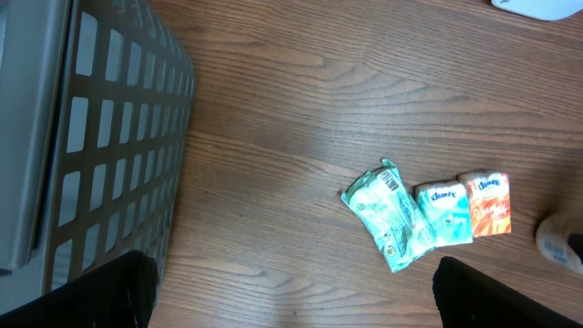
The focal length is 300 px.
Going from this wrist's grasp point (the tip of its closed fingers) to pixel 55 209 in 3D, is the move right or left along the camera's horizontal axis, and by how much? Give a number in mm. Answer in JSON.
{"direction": "left", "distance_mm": 89}

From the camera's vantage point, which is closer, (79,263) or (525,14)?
(79,263)

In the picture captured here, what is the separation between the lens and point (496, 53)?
1.164 ft

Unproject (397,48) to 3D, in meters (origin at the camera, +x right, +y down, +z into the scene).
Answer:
(0.126, -0.141, 0.356)

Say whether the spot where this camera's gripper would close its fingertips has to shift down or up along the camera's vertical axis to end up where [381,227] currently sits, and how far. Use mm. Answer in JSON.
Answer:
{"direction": "down", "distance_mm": 42}

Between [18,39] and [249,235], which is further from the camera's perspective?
[249,235]

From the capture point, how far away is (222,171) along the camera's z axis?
1.242 feet

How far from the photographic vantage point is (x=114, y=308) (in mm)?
79

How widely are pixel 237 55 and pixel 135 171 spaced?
0.680ft

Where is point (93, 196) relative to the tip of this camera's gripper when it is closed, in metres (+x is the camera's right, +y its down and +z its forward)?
(-0.108, -0.017, 0.064)

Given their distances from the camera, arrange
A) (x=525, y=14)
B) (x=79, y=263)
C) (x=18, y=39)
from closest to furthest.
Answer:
1. (x=18, y=39)
2. (x=79, y=263)
3. (x=525, y=14)

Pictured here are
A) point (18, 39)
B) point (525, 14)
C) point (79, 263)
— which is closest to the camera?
point (18, 39)

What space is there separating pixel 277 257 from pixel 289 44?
10.70 inches

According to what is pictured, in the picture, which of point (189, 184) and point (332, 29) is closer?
point (332, 29)

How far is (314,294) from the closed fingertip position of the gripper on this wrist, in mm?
339

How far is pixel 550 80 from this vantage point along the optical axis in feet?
1.176

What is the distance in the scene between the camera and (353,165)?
37.6 centimetres

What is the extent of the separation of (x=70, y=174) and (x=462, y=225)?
0.381 m

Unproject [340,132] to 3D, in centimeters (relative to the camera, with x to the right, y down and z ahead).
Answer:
(5.9, -4.1, 37.0)

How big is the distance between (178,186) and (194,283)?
136 millimetres

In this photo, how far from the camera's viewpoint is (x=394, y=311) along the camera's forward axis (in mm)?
403

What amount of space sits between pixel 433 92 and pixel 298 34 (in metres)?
0.179

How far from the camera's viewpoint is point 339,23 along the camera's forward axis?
0.352 m

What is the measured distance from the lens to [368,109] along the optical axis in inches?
14.40

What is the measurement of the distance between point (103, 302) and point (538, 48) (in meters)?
0.477

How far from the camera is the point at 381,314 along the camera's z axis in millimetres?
404

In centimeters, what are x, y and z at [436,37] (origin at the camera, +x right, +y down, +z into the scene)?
(17.3, -15.3, 35.3)
